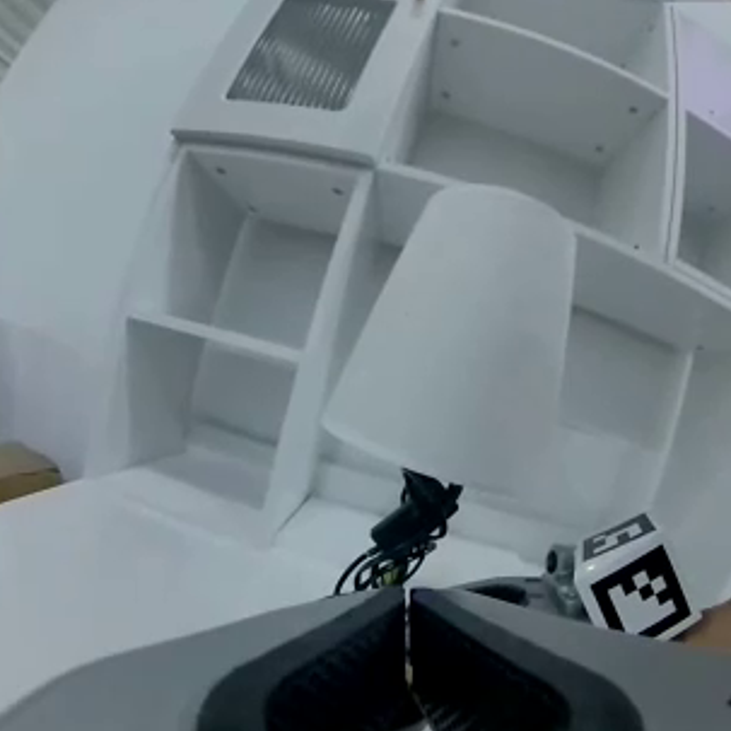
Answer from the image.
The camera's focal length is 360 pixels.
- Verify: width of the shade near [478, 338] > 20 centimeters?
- nope
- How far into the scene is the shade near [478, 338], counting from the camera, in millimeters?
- 182 millimeters
